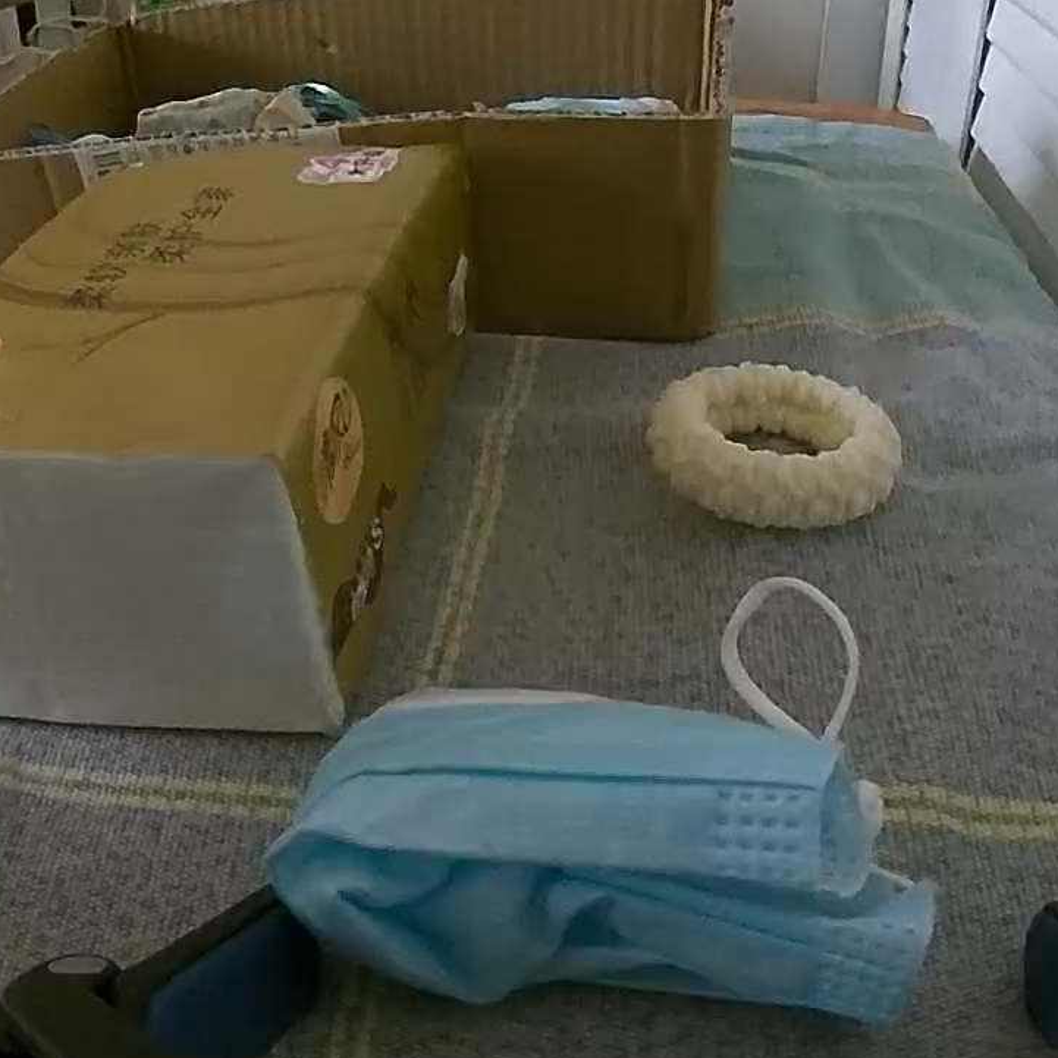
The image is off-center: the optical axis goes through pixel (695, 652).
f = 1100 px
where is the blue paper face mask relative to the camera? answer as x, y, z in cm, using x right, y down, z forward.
(-2.2, 2.2, 12.1)
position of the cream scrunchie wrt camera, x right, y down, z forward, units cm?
(2.9, -3.0, 19.6)
